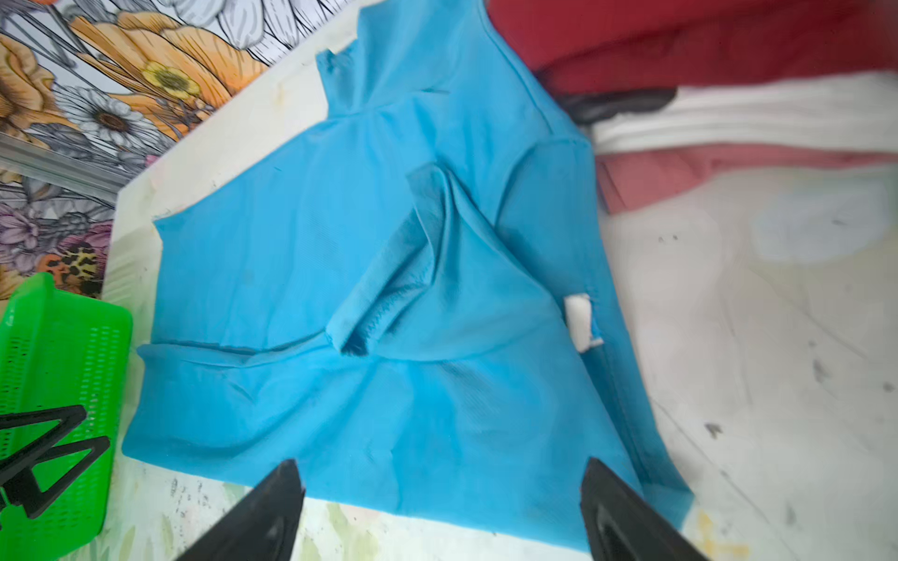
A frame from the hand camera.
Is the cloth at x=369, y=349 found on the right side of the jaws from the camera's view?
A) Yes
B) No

B

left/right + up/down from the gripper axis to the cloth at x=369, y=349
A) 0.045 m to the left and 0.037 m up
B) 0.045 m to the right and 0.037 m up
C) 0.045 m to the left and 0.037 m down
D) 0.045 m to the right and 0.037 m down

C

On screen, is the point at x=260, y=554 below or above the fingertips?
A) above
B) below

B

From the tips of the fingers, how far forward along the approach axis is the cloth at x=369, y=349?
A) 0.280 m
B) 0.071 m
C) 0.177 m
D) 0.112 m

D

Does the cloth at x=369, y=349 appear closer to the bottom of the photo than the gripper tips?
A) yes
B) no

B

